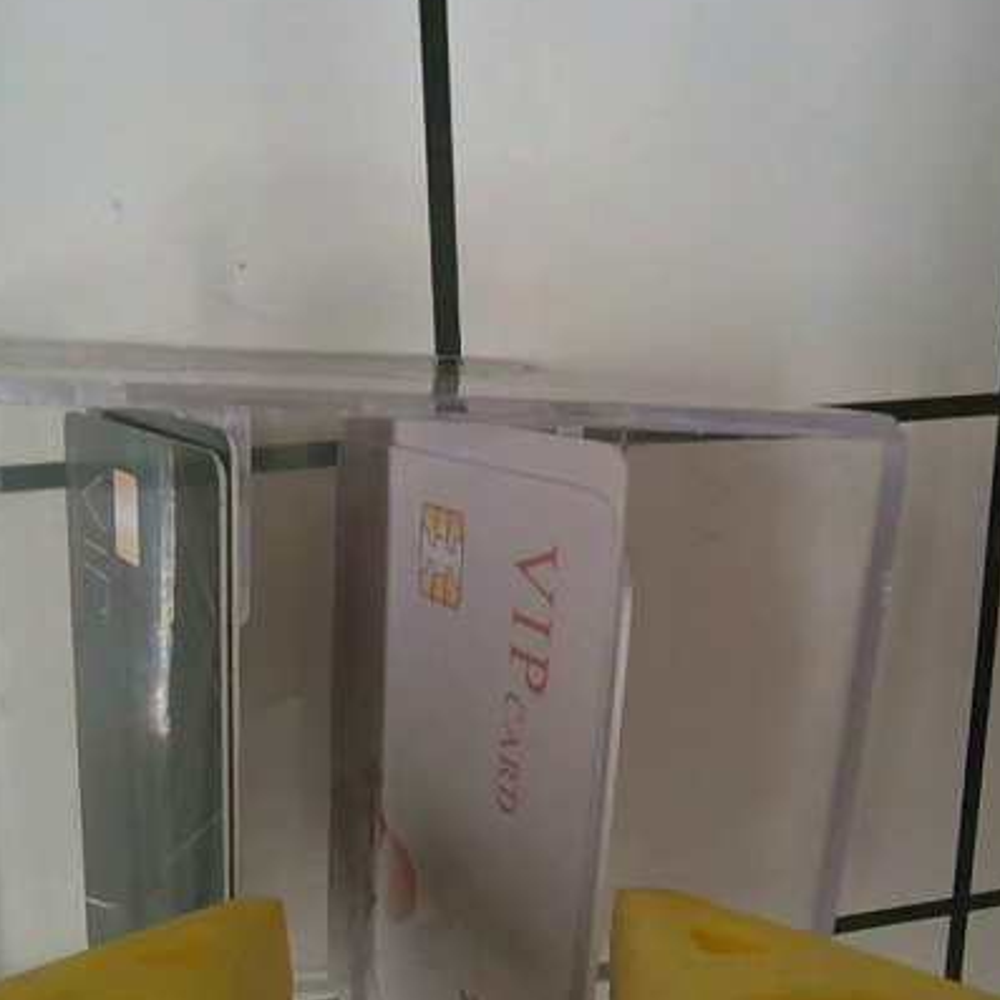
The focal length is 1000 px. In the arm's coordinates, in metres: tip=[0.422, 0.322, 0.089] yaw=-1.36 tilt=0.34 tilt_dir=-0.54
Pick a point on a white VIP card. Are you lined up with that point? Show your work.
White VIP card: pixel (494, 744)
Spot straight below the gripper: (375, 779)
Error right in the image ≈ 0.011 m
Error up in the image ≈ 0.012 m
Image right, in the arm's axes = (cos(yaw), sin(yaw)) = (cos(-1.36), sin(-1.36)) = (0.209, -0.978)
Image up, in the arm's axes = (-sin(yaw), cos(yaw)) = (0.978, 0.209)
Move = error right * image right + error up * image up = 0.011 * (0.209, -0.978) + 0.012 * (0.978, 0.209) = (0.014, -0.008) m
Goal = tip + move = (0.422, 0.322) + (0.014, -0.008) = (0.436, 0.314) m
Length of the move = sqrt(0.014^2 + (-0.008)^2) = 0.016 m
Lined up (within 0.02 m)? 0.016 < 0.02, so yes
